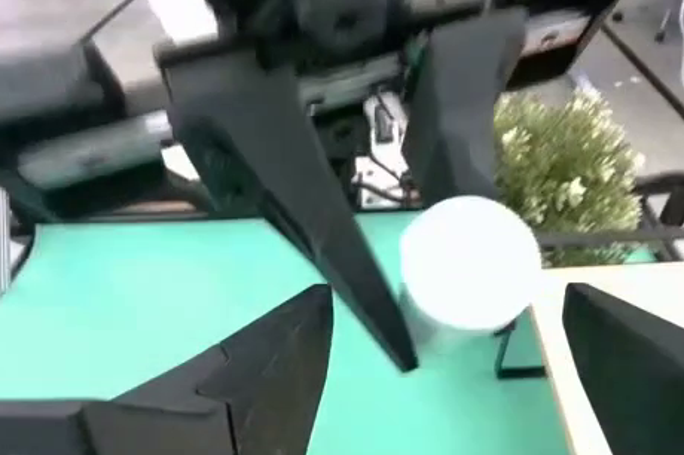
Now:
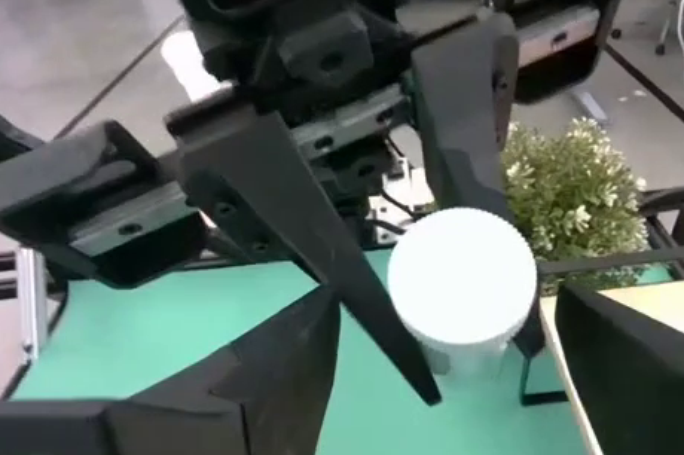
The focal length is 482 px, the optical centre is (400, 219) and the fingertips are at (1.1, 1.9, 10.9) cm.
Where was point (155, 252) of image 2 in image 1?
[116, 188]
